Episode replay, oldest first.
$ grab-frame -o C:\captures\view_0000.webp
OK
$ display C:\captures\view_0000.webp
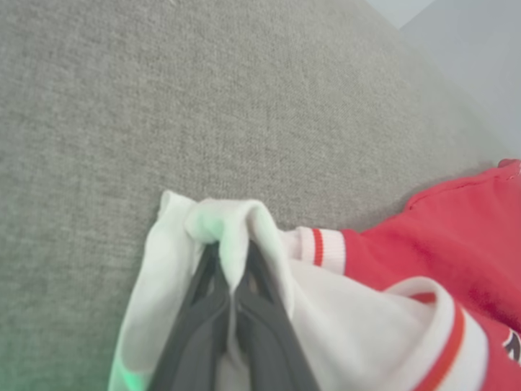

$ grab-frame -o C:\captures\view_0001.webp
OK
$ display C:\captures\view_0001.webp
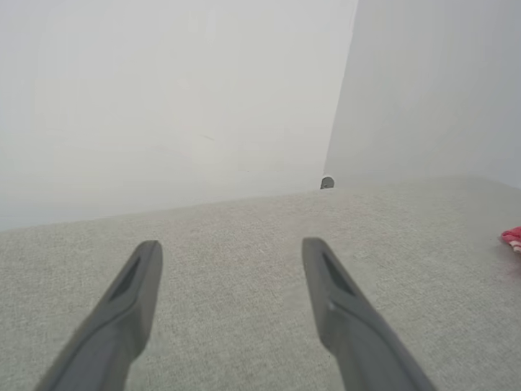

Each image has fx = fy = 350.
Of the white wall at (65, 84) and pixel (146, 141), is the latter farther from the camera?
Yep.

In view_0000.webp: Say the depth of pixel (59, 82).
That's 8.0 cm.

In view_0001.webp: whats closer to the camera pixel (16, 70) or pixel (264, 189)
Pretty sure it's pixel (16, 70).

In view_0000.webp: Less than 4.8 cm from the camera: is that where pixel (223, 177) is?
Nope.

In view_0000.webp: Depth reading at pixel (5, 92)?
Roughly 7.2 cm from the viewpoint.

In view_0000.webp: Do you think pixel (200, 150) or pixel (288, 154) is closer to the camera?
Pixel (200, 150), it seems.

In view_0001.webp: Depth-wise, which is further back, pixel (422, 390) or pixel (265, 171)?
Pixel (265, 171) is more distant.

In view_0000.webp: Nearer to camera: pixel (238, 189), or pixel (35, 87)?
The closer one is pixel (35, 87).

